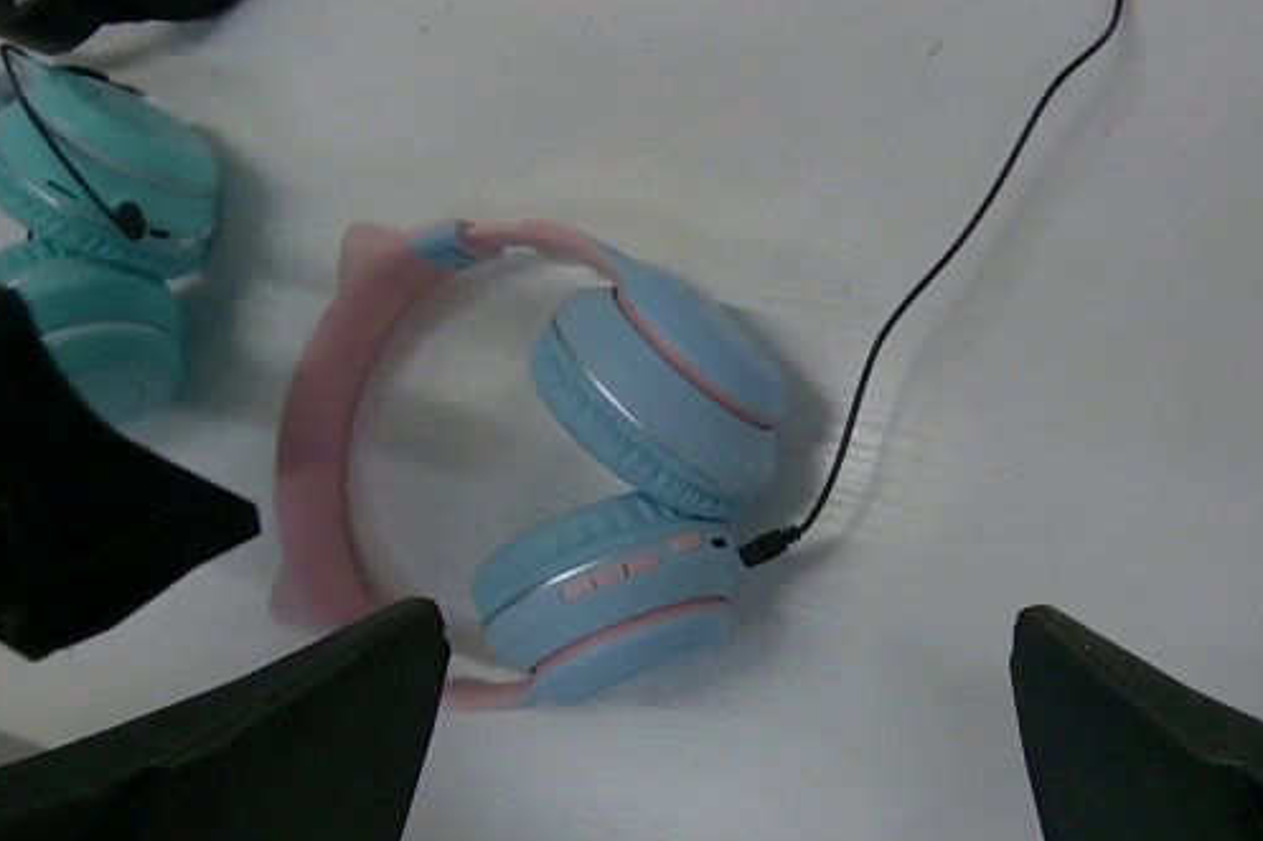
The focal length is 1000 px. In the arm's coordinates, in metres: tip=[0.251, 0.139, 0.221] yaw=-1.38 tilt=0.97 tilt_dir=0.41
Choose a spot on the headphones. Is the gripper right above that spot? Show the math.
Headphones: at (613, 590)
Spot straight below the gripper: (927, 592)
Error right in the image ≈ -0.081 m
Error up in the image ≈ 0.001 m
Image right, in the arm's axes = (cos(yaw), sin(yaw)) = (cos(-1.38), sin(-1.38)) = (0.190, -0.982)
Image up, in the arm's axes = (-sin(yaw), cos(yaw)) = (0.982, 0.190)
Move = error right · image right + error up · image up = -0.081 · (0.190, -0.982) + 0.001 · (0.982, 0.190) = (-0.014, 0.080) m
New position = tip + move = (0.251, 0.139) + (-0.014, 0.080) = (0.237, 0.219) m
Distance to move = √((-0.014)² + 0.080²) = 0.081 m
Lined up (within 0.02 m)? 0.081 ≥ 0.02, so no
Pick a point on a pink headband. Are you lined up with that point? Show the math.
Pink headband: at (392, 268)
Spot straight below the gripper: (927, 592)
Error right in the image ≈ -0.201 m
Error up in the image ≈ 0.123 m
Image right, in the arm's axes = (cos(yaw), sin(yaw)) = (cos(-1.38), sin(-1.38)) = (0.190, -0.982)
Image up, in the arm's axes = (-sin(yaw), cos(yaw)) = (0.982, 0.190)
Move = error right · image right + error up · image up = -0.201 · (0.190, -0.982) + 0.123 · (0.982, 0.190) = (0.083, 0.221) m
New position = tip + move = (0.251, 0.139) + (0.083, 0.221) = (0.334, 0.360) m
Distance to move = √(0.083² + 0.221²) = 0.236 m
Lined up (within 0.02 m)? 0.236 ≥ 0.02, so no
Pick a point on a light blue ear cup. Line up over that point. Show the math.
Light blue ear cup: at (105, 318)
Spot straight below the gripper: (927, 592)
Error right in the image ≈ -0.303 m
Error up in the image ≈ 0.101 m
Image right, in the arm's axes = (cos(yaw), sin(yaw)) = (cos(-1.38), sin(-1.38)) = (0.190, -0.982)
Image up, in the arm's axes = (-sin(yaw), cos(yaw)) = (0.982, 0.190)
Move = error right · image right + error up · image up = -0.303 · (0.190, -0.982) + 0.101 · (0.982, 0.190) = (0.042, 0.317) m
New position = tip + move = (0.251, 0.139) + (0.042, 0.317) = (0.293, 0.456) m
Distance to move = √(0.042² + 0.317²) = 0.320 m
Lined up already (within 0.02 m)? 0.320 ≥ 0.02, so no
